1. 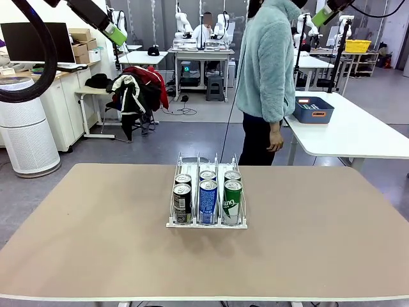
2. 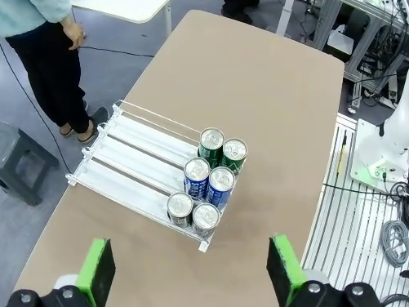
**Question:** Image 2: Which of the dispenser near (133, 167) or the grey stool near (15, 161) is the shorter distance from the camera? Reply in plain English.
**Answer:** The dispenser, by the look of it.

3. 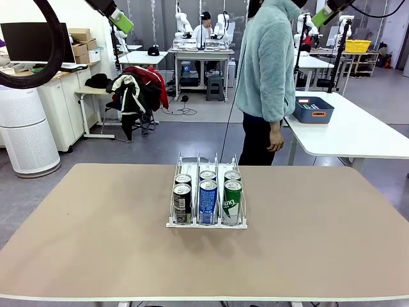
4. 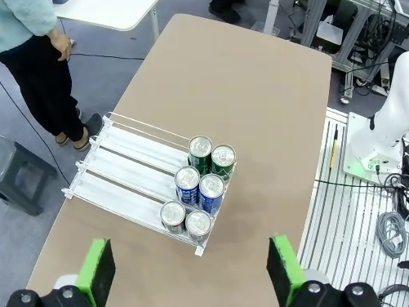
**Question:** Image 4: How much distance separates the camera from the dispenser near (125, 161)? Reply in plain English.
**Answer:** Depth: 74.8 centimetres.

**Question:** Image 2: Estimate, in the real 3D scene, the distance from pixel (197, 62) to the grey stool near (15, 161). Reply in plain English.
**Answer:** approx 106.4 centimetres

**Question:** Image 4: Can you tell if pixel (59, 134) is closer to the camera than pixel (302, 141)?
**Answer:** Nope

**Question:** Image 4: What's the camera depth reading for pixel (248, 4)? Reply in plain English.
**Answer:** 243.2 centimetres or so.

